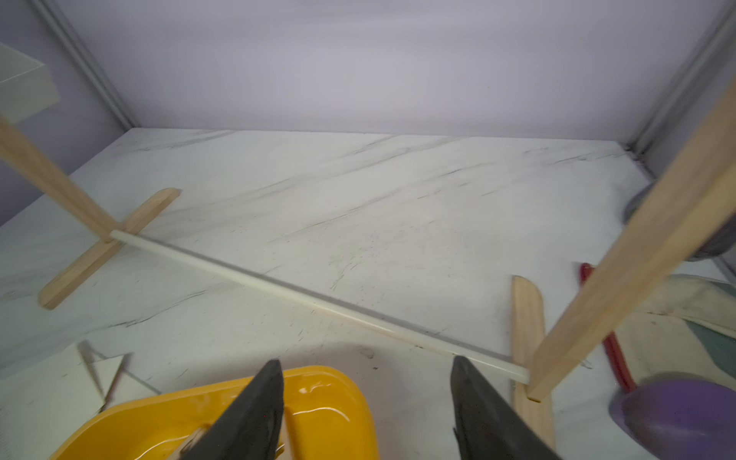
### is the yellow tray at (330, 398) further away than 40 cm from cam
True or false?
False.

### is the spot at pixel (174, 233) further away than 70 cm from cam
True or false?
False.

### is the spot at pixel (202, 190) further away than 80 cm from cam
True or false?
False.

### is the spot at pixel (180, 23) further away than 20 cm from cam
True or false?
True.

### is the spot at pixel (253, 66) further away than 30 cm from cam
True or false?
True.

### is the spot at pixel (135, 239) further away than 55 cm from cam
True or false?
False.

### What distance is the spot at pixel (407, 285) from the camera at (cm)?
33.3

